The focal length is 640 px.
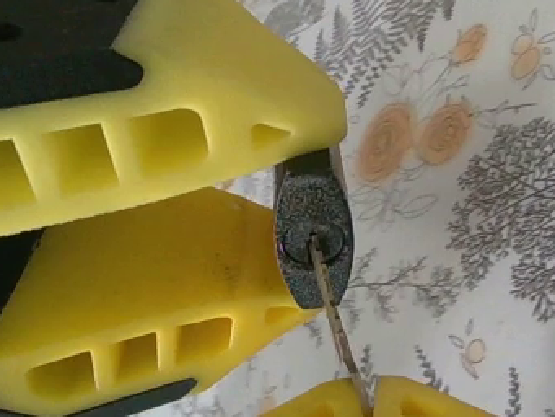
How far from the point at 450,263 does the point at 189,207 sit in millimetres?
116

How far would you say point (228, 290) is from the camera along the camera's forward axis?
117mm

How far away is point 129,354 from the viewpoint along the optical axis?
11.9 centimetres

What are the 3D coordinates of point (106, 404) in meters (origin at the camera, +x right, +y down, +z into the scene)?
(-0.031, 0.035, 0.122)

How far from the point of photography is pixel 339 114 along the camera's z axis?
103 millimetres

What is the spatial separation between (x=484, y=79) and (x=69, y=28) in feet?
0.604

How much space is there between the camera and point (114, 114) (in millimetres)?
87

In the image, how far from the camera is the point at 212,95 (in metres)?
0.089

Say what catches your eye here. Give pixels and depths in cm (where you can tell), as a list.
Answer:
- key (340, 334)
- padlock (314, 219): 10.4 cm

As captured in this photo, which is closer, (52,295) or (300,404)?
(300,404)

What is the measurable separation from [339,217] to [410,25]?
0.220m

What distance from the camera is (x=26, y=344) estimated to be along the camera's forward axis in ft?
0.359

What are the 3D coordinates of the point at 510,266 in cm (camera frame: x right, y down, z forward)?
(7.2, 1.8, 19.1)

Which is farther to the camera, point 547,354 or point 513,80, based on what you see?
point 513,80

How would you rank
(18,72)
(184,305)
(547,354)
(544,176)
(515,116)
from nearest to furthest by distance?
(18,72) < (184,305) < (547,354) < (544,176) < (515,116)

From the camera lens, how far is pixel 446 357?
0.203m

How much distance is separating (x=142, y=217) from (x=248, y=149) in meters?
0.042

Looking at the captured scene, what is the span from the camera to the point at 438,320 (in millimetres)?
212
